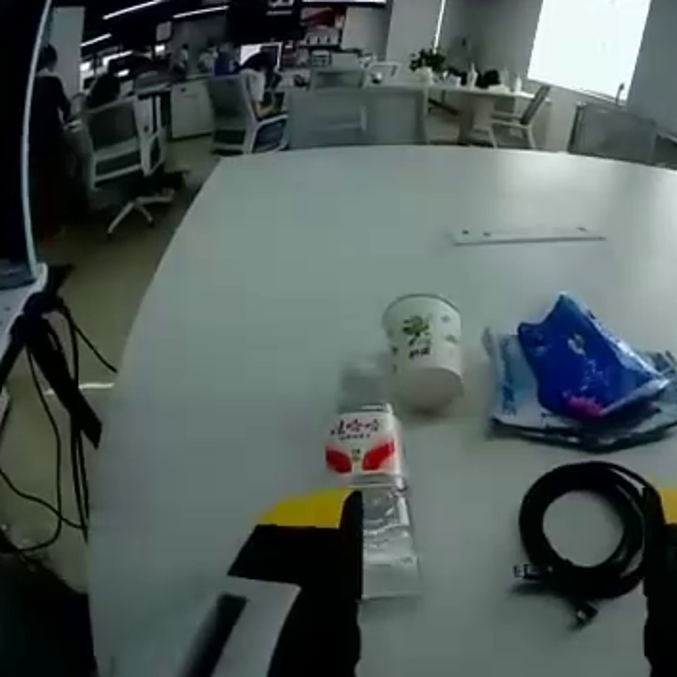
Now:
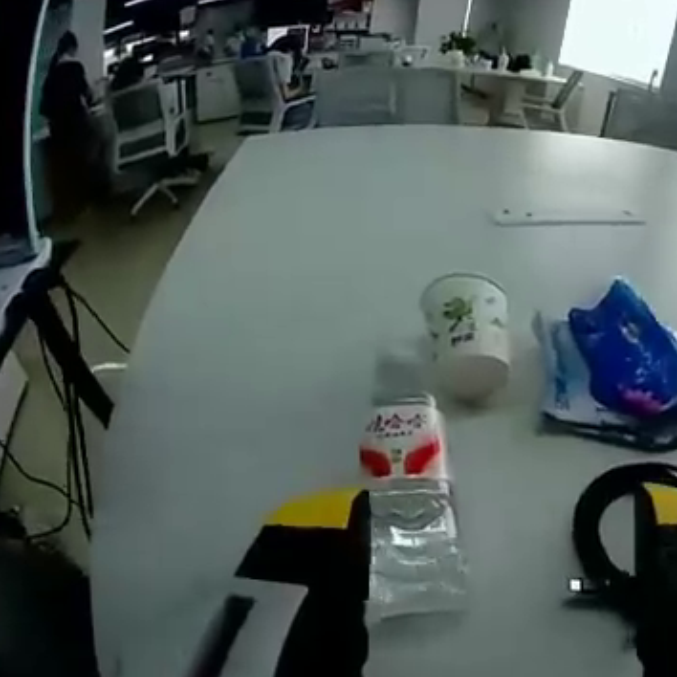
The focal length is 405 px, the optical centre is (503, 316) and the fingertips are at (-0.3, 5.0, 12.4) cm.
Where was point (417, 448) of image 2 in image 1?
[374, 448]
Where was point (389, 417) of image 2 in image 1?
[350, 422]
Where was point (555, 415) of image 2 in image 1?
[502, 420]
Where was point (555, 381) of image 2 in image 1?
[503, 389]
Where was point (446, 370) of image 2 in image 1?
[404, 381]
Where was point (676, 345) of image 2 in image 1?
[619, 354]
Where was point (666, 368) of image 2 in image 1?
[609, 375]
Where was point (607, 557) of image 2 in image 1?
[550, 547]
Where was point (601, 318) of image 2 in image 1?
[548, 331]
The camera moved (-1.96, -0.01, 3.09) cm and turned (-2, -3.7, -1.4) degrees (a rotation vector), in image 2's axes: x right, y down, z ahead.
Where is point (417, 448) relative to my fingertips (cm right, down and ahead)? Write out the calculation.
Same point in image 1: (374, 448)
Lens distortion: too large to triangulate
Depth by eye ≈ 19.6 cm
Right of the camera ≈ -4.4 cm
Down from the camera ≈ 6.8 cm
From the fingertips = (right, down, depth) - fingertips = (-4.4, 6.8, 19.6) - (-0.3, 5.0, 12.4) = (-4.1, 1.8, 7.2) cm
Between the fingers? no
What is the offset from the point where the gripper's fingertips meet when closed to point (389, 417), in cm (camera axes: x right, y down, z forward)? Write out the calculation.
Same point in image 1: (350, 422)
Lens distortion: too large to triangulate
Depth by eye ≈ 21.1 cm
Right of the camera ≈ -6.3 cm
Down from the camera ≈ 5.6 cm
From the fingertips = (right, down, depth) - fingertips = (-6.3, 5.6, 21.1) - (-0.3, 5.0, 12.4) = (-6.0, 0.6, 8.7) cm
Between the fingers? no
